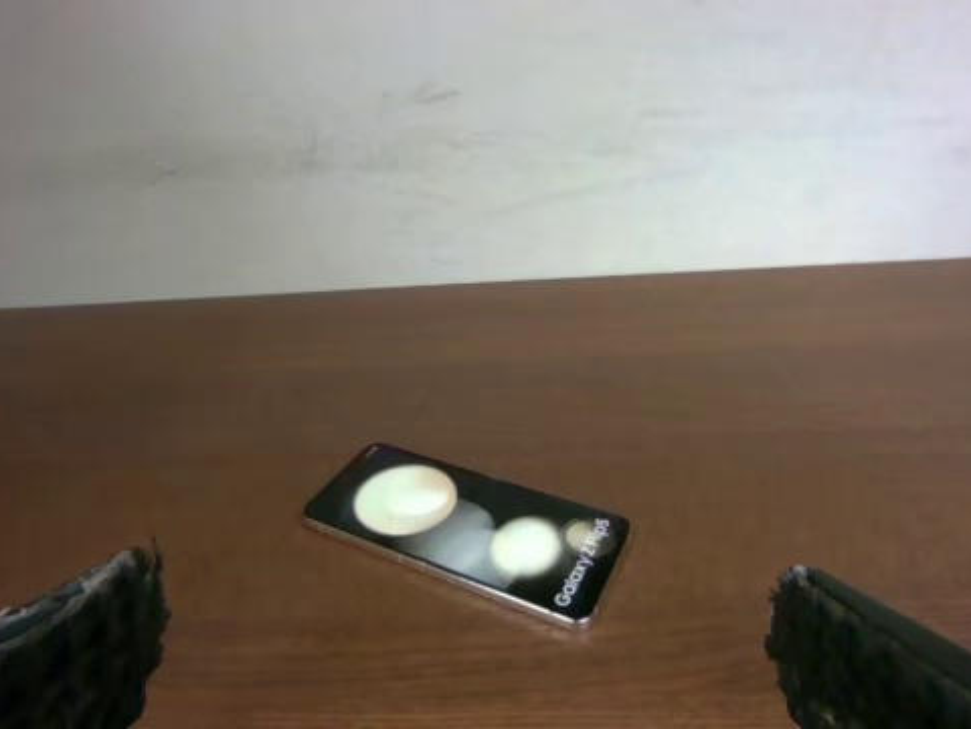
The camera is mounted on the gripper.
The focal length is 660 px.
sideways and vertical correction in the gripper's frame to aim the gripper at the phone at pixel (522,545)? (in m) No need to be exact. 0.02m to the right, then 0.15m down
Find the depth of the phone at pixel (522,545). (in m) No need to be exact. 0.33m
